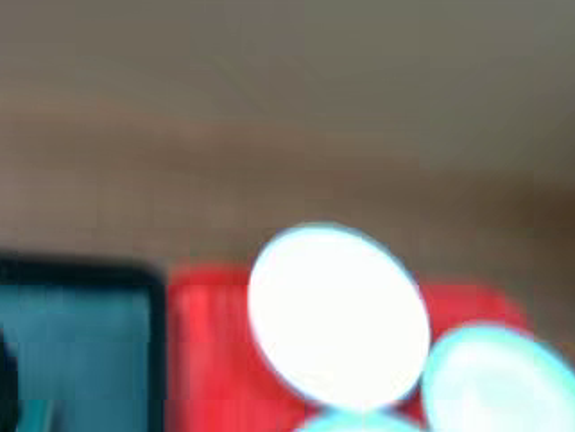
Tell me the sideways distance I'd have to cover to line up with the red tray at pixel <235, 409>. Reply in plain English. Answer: Close to 5.8cm left.
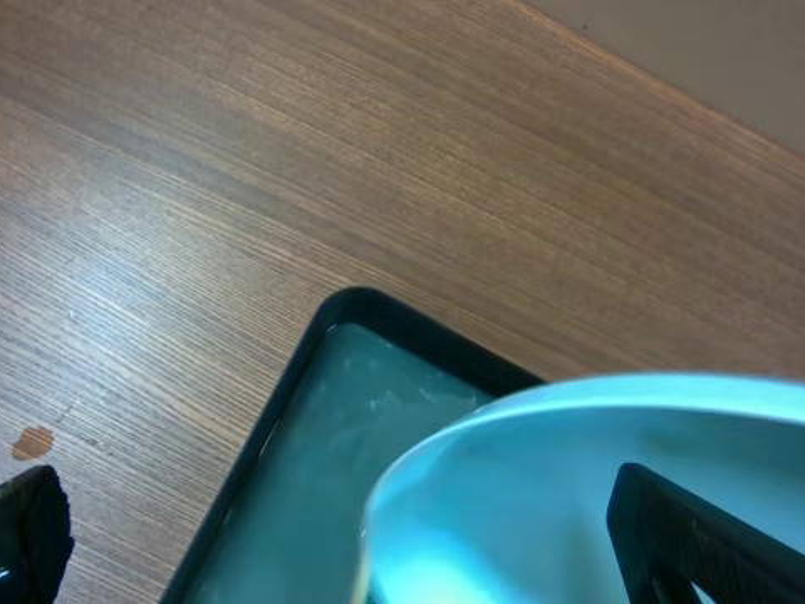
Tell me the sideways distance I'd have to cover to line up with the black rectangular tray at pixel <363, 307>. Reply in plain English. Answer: Close to 1.3cm right.
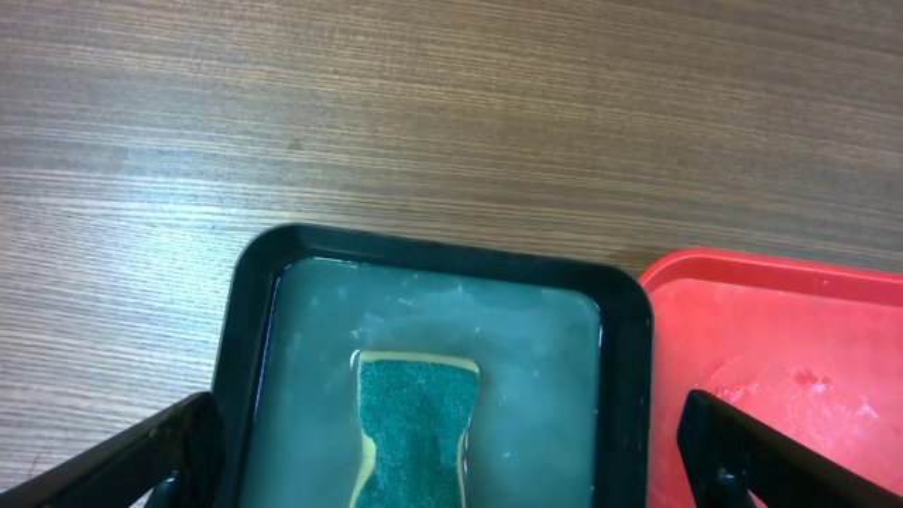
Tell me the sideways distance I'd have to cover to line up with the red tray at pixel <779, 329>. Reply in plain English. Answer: Close to 18.4cm right.
